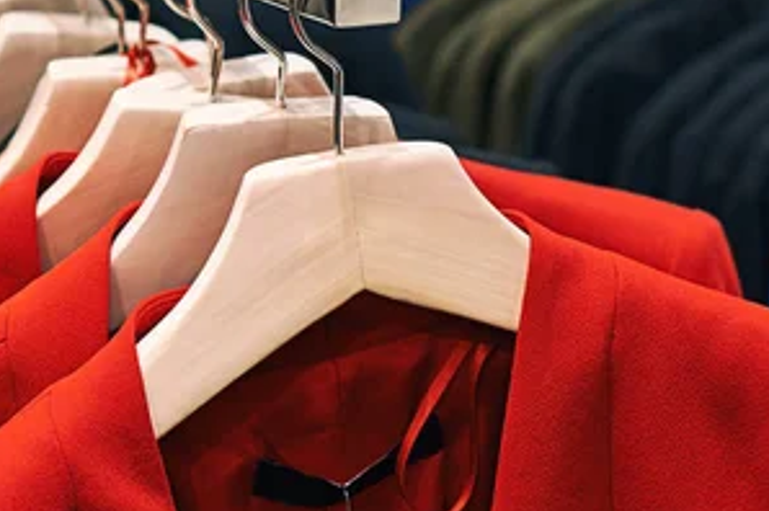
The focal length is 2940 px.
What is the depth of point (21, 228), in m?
1.465
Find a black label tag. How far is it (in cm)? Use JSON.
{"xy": [339, 491], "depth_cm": 150.0}
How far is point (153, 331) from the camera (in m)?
1.407
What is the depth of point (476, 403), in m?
1.500
